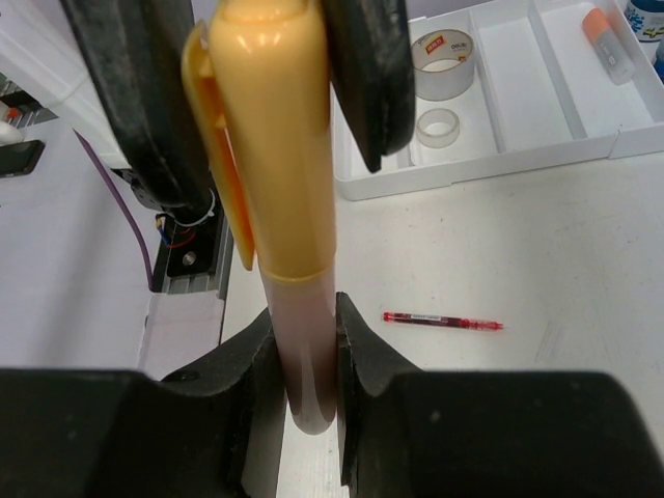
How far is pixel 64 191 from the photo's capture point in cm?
70.5

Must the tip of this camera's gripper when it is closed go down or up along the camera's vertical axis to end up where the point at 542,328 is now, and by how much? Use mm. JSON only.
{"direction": "down", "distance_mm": 53}

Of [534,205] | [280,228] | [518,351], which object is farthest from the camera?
[534,205]

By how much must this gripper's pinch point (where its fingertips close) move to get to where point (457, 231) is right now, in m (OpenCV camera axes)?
(0.145, -0.042, 0.303)

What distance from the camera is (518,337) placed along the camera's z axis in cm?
38.3

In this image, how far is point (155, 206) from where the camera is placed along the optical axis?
19.40 inches

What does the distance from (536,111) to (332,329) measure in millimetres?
501

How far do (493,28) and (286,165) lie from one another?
645 millimetres

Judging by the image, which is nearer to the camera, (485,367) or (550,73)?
(485,367)

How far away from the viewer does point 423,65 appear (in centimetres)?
56.3

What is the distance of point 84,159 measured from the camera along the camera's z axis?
73.2cm

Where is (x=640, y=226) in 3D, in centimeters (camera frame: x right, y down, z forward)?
(30.4, -2.8, 39.6)

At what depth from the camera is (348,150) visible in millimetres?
547

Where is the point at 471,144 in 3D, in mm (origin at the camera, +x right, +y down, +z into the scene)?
(170, -134, 494)

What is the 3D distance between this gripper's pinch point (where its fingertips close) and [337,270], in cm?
32.5

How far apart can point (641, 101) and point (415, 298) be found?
13.45 inches

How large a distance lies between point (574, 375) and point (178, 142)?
0.160 ft

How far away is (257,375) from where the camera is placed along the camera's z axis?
0.07 metres

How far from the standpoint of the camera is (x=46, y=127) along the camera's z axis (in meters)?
0.82

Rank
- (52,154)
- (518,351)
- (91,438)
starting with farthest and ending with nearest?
(52,154), (518,351), (91,438)

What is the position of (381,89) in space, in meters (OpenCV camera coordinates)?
(0.006, -0.020, 0.049)

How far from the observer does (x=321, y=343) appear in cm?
9.6

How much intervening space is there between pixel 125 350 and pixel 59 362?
0.10 metres

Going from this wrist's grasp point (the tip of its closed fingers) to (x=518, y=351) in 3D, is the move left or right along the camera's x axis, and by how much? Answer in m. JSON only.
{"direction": "right", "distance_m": 0.180}

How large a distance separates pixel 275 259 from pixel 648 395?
39.5 centimetres

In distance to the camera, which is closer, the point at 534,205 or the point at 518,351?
the point at 518,351

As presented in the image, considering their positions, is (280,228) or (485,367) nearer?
(280,228)
